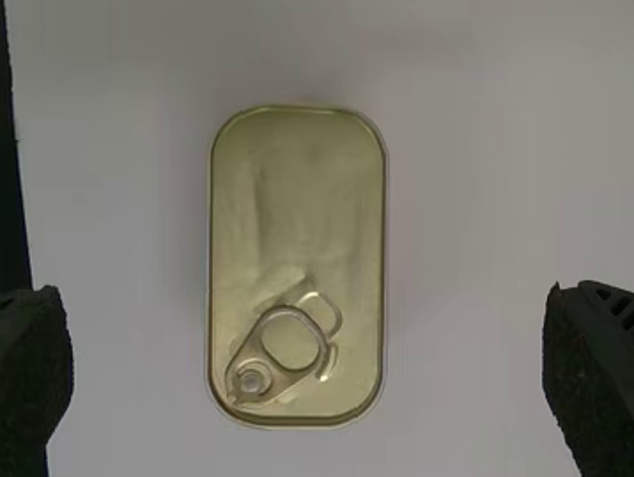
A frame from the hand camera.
Determine whether the smooth metal tin at pixel x=298, y=172 is wider than 3.8 cm. Return JSON.
Answer:
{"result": true}
What size is the smooth metal tin at pixel x=298, y=172 along its longest edge in centimeters? Return JSON.
Answer:
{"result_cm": 10.0}
distance from camera to the smooth metal tin at pixel x=298, y=172 in centimeters? Return JSON.
Answer:
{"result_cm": 21.7}
